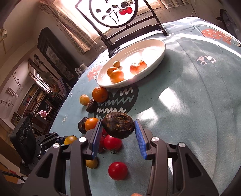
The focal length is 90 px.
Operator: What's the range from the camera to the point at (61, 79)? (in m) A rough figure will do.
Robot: About 1.76 m
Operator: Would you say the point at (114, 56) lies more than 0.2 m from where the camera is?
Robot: Yep
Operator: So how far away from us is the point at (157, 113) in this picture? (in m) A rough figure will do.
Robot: About 0.14 m
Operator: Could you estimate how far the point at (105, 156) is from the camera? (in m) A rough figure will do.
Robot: About 0.15 m
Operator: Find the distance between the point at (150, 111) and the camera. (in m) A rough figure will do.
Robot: About 0.16 m
